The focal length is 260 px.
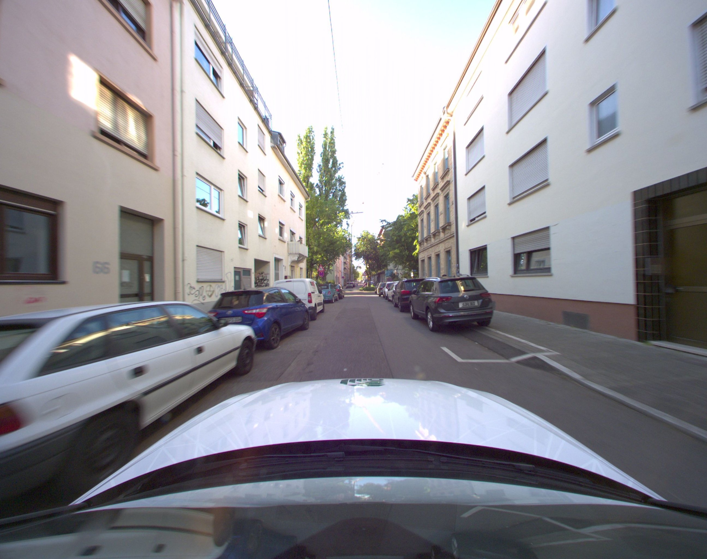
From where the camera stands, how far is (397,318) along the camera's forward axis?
11.3m

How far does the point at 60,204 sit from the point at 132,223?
2068mm

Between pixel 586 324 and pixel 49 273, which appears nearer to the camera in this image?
pixel 49 273

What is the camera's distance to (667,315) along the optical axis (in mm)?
5226

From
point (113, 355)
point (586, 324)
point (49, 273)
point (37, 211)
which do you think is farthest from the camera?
point (586, 324)

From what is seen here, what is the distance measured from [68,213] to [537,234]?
40.8 ft

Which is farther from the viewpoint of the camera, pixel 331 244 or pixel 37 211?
pixel 331 244

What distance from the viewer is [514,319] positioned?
30.1 feet

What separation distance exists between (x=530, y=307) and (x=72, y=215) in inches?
500

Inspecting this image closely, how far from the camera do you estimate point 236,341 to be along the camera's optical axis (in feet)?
14.0

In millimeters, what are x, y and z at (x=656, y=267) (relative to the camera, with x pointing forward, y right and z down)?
(5366, 6055, -204)

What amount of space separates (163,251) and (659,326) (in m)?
12.6

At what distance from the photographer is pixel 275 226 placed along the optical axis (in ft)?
64.0

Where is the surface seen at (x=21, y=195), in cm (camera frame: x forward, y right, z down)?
(493, -628, -151)

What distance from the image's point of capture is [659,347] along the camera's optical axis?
16.7ft

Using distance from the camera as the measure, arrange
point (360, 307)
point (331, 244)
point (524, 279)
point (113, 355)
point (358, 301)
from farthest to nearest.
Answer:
point (331, 244) → point (358, 301) → point (360, 307) → point (524, 279) → point (113, 355)

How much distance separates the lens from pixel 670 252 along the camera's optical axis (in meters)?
5.43

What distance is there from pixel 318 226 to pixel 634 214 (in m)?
38.1

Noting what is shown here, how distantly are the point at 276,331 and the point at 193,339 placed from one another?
339 cm

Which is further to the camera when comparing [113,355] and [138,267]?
[138,267]

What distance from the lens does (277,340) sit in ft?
21.5

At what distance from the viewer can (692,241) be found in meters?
5.39

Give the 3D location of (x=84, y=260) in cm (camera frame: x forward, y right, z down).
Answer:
(590, -610, -38)
